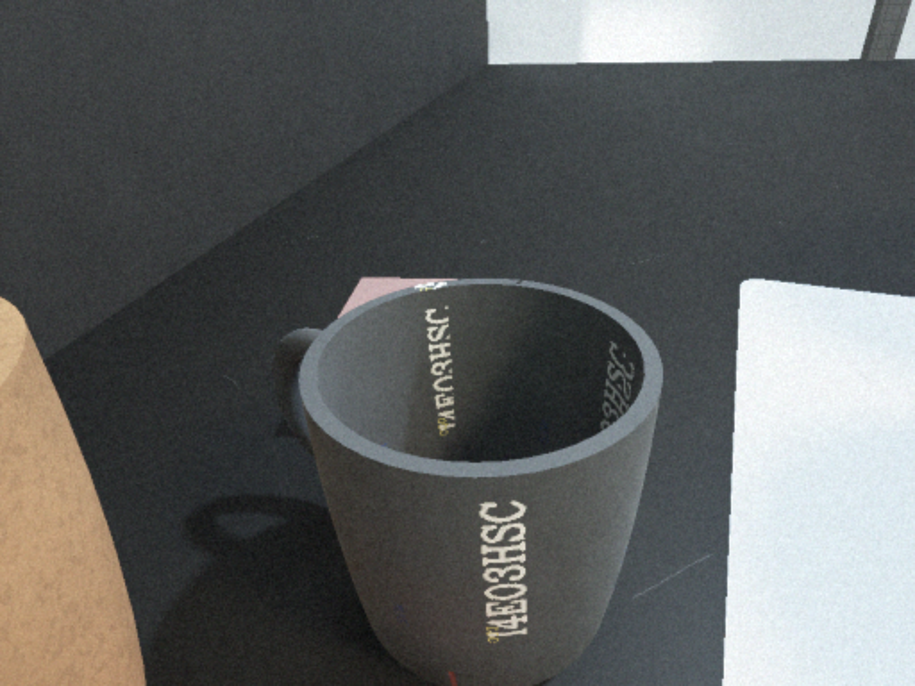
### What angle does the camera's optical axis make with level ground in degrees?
31 degrees.

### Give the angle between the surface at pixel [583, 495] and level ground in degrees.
89 degrees.

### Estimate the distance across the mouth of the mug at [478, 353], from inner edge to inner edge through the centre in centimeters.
9.0 cm.

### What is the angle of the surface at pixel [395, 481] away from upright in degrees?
1 degree.

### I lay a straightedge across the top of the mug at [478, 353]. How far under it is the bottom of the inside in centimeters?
9.0 cm.

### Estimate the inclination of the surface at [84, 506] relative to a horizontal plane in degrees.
88 degrees.

